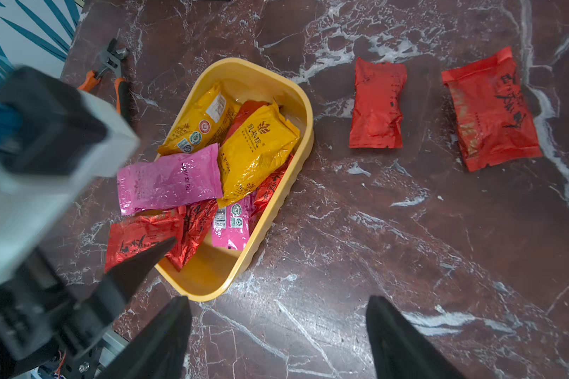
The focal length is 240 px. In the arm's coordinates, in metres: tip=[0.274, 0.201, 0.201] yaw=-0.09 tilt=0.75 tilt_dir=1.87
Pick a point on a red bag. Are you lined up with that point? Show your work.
Red bag: pixel (376, 108)
Going straight down, the gripper lands at: (332, 258)
Error right in the picture ≈ 0.055 m
Error up in the picture ≈ 0.146 m
Picture right, in the arm's axes = (cos(yaw), sin(yaw)) = (cos(-0.09), sin(-0.09)) = (0.996, -0.090)
Picture up, in the arm's axes = (-sin(yaw), cos(yaw)) = (0.090, 0.996)
Move = error right · picture right + error up · picture up = 0.055 · (0.996, -0.090) + 0.146 · (0.090, 0.996) = (0.068, 0.140) m
New position = tip + move = (0.274, 0.201) + (0.068, 0.140) = (0.342, 0.341) m
Distance to move = √(0.068² + 0.140²) = 0.156 m
Lined up (within 0.02 m)? 0.156 ≥ 0.02, so no
